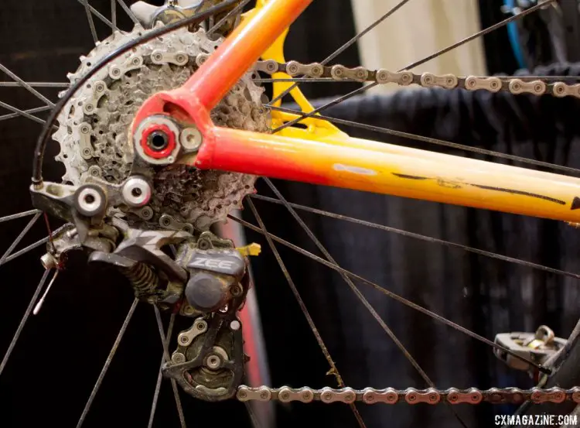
<question>0.09 metres wide hole, the largest cog located at x=117, y=111 pass or not
1. No
2. Yes</question>
<answer>1.</answer>
<question>0.02 metres wide hole, the derailleur cage located at x=209, y=357 pass or not
1. Yes
2. No</question>
<answer>2.</answer>
<question>whats closer to the camera the derailleur spring located at x=141, y=279 or the wheel spoke located at x=390, y=293
1. the derailleur spring
2. the wheel spoke</question>
<answer>1.</answer>
<question>Determine the physical width of the derailleur spring located at x=141, y=279. Report lengths in m.</question>
<answer>0.015 metres</answer>
